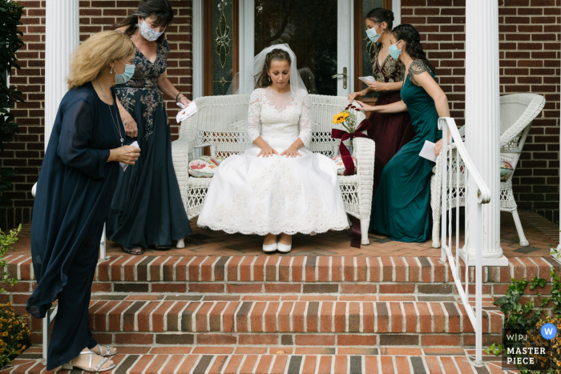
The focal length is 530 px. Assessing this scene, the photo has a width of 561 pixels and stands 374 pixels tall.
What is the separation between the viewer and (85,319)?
2.77 m

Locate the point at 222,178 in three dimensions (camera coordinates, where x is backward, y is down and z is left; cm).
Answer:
(-388, -6, 43)

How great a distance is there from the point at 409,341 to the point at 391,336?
110 millimetres

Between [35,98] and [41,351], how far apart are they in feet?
10.9

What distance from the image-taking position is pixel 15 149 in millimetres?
5617

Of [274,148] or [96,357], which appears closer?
[96,357]

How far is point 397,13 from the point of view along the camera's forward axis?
552 cm

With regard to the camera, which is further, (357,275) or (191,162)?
(191,162)

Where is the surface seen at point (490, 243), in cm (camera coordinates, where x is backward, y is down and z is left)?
(-339, 36, -135)

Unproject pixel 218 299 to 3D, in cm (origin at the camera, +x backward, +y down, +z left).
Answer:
(-338, 72, 40)

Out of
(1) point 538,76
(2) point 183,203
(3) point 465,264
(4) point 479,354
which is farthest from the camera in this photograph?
(1) point 538,76

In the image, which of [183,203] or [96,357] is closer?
[96,357]

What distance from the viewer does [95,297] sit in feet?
11.2

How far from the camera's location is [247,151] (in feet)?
14.2

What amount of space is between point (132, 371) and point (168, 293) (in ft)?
2.38

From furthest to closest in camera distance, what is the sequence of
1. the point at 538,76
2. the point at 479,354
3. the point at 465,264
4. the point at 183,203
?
the point at 538,76 > the point at 183,203 > the point at 465,264 > the point at 479,354

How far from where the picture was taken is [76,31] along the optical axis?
3.60 m

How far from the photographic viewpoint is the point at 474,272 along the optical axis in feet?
11.1

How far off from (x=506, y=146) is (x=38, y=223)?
11.2 feet

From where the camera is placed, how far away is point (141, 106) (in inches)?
152

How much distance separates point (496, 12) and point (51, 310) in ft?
10.8

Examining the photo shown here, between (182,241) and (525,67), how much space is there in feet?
12.8

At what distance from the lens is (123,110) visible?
3.62 meters
